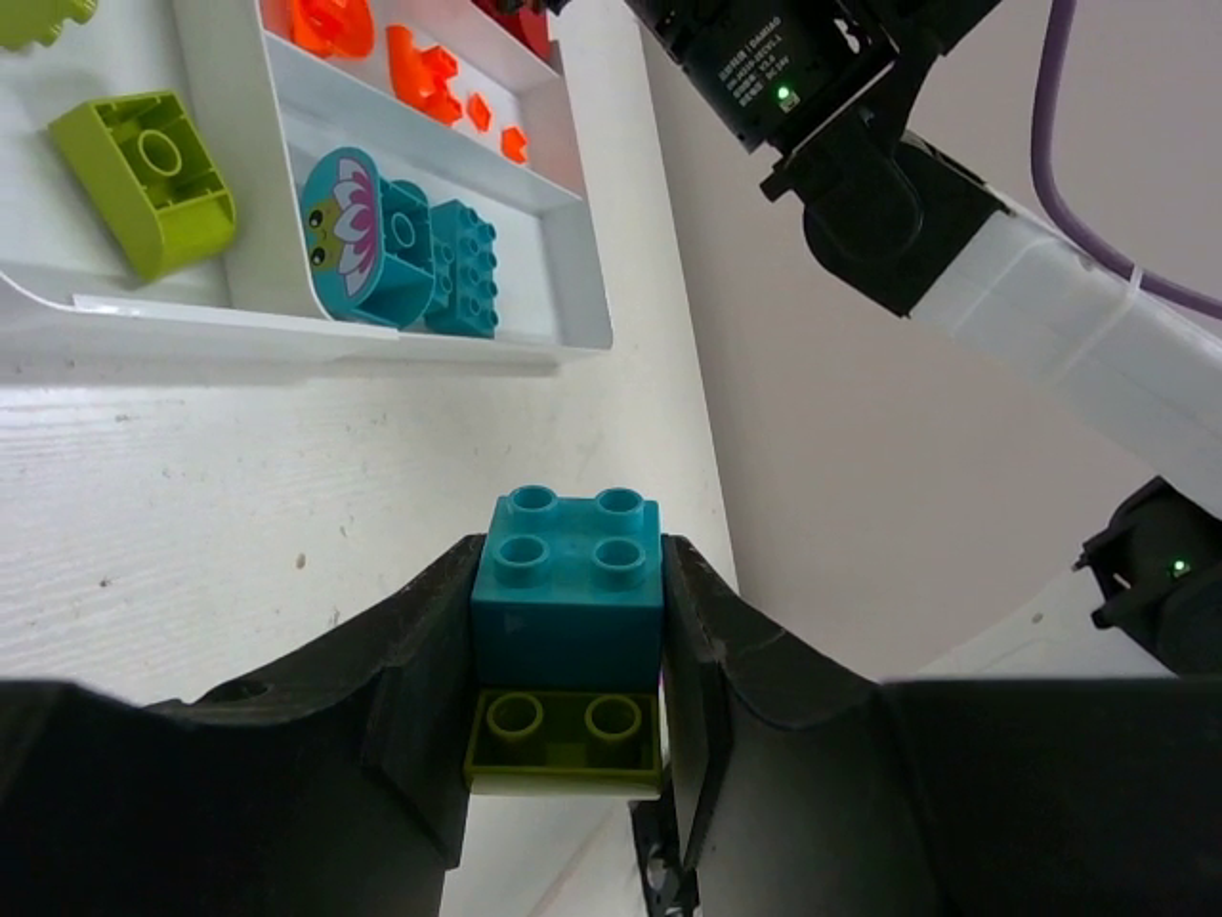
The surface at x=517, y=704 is 5.9 inches above the table.
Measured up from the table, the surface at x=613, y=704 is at 6.5 inches.
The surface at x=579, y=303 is 0.7 inches above the table.
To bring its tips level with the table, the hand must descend 5.9 inches.
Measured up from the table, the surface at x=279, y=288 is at 1.1 inches.
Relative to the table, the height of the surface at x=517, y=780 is 5.9 inches.
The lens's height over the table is 8.6 inches.
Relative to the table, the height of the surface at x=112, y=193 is 0.7 inches.
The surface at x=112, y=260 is 0.0 inches above the table.
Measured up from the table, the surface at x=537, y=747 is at 6.1 inches.
